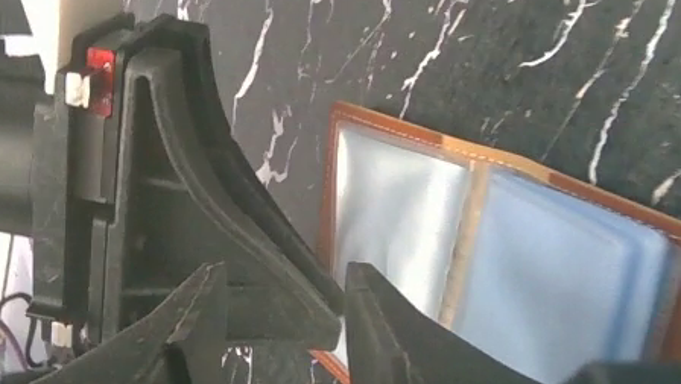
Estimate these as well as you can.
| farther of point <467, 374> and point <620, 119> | Point <620, 119> |
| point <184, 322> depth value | 10.2 cm |
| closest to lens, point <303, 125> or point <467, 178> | Point <467, 178> |
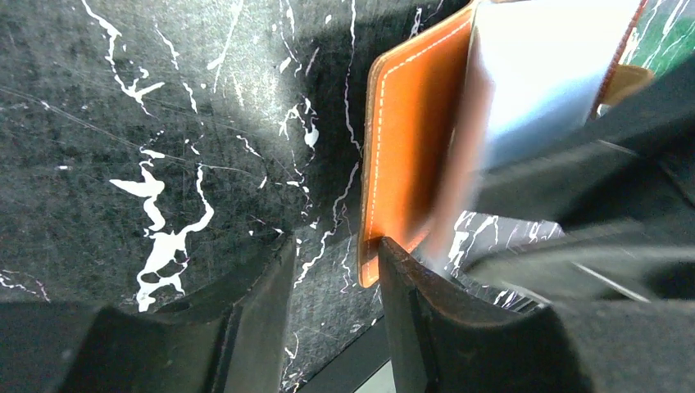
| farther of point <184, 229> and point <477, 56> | Point <477, 56> |
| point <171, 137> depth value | 10.0 cm |
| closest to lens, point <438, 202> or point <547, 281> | Point <547, 281> |
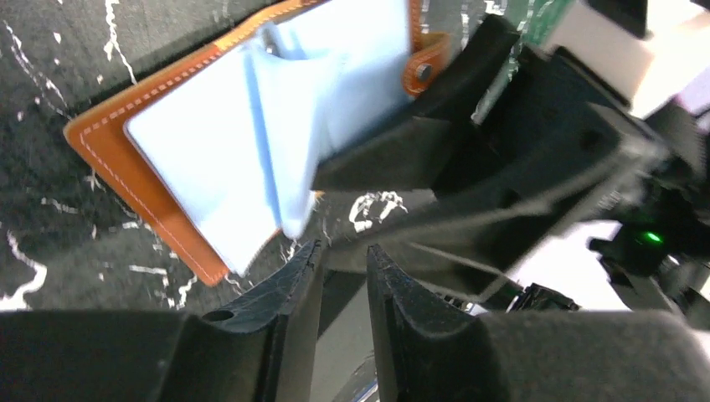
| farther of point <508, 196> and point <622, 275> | Point <622, 275> |
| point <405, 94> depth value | 19.9 cm |
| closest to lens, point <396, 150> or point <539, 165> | Point <539, 165> |
